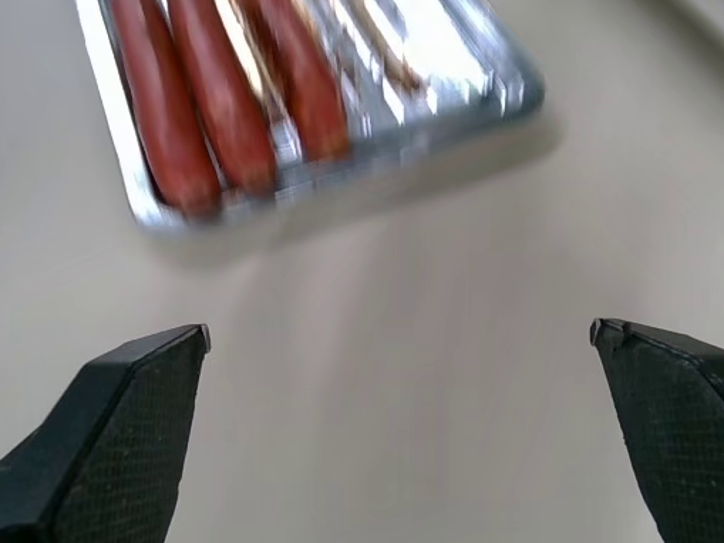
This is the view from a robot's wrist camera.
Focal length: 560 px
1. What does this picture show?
A gripper's two dark fingers are open above a pale surface, with a silver tray of reddish sausages nearby.
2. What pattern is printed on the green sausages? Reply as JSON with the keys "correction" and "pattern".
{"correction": "The sausages are reddish-brown, not green.", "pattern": null}
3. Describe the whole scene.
A shiny metal tray holding reddish-brown sausages sits on a plain, pale surface at the top of the view. Two dark gripper fingers with textured inner faces reach in from the lower left and right. The space between the fingers is empty.
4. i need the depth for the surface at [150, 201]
18.0 centimeters
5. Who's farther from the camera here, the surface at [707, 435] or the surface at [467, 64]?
The surface at [467, 64]
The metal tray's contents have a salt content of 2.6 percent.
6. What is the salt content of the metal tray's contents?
2.6 percent
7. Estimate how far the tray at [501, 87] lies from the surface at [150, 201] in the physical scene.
12.8 centimeters
